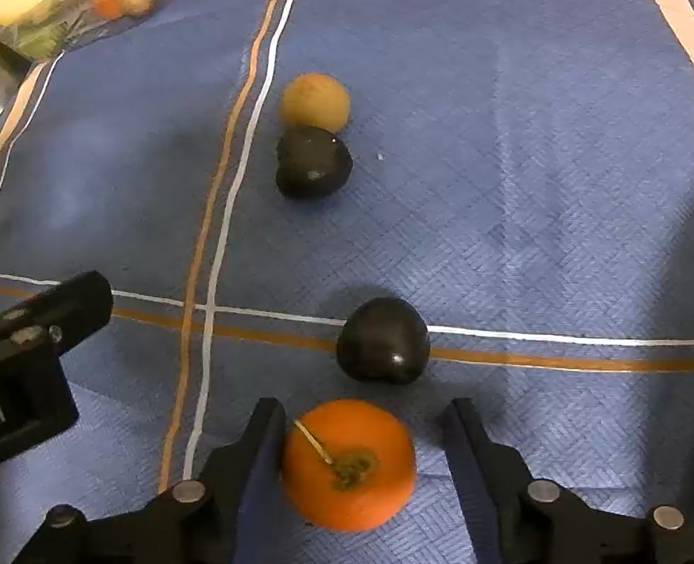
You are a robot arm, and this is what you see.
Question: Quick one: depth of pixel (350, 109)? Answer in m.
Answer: 0.162

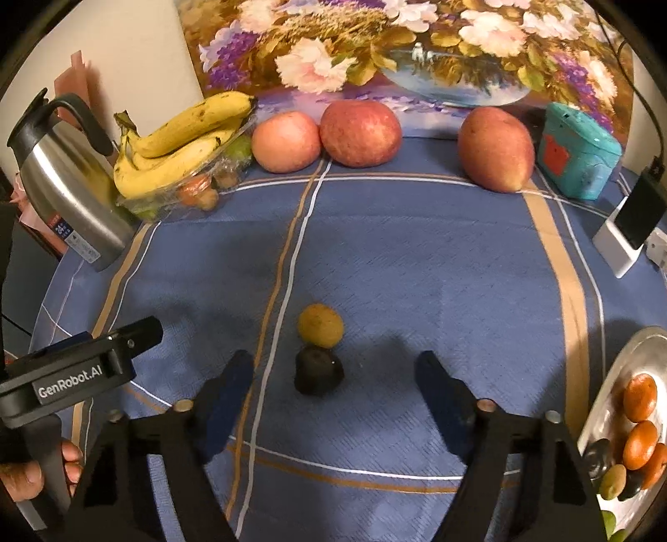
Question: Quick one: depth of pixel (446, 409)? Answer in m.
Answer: 0.075

